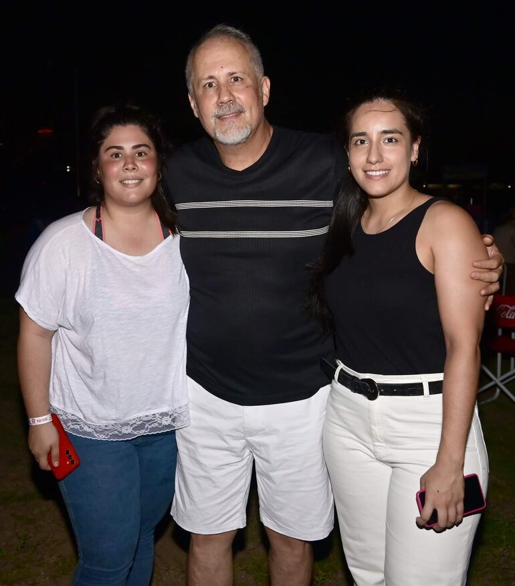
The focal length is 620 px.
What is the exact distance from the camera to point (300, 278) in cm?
262

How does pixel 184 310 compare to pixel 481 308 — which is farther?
pixel 184 310

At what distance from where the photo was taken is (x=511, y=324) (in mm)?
5066

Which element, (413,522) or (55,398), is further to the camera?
(55,398)

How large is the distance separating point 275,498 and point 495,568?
60.4 inches

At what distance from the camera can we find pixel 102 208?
2.52 m

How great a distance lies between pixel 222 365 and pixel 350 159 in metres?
1.00

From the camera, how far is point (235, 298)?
2590mm

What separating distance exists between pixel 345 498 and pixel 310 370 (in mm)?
559

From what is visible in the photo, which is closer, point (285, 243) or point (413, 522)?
point (413, 522)

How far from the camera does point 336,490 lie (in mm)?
2402

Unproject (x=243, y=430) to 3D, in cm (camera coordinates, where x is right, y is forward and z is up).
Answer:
(-6, 269, -60)

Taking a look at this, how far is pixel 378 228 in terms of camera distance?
2285 millimetres

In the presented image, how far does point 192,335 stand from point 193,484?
0.69 m

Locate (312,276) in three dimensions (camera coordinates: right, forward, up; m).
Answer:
(0.23, 2.62, 0.07)

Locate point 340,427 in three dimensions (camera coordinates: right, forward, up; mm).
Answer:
(313, 2328, -506)

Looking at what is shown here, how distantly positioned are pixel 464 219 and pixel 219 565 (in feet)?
6.22

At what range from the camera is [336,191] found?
8.73ft

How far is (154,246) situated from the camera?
2539 millimetres

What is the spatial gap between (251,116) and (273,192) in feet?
1.13

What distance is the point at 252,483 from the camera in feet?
15.6
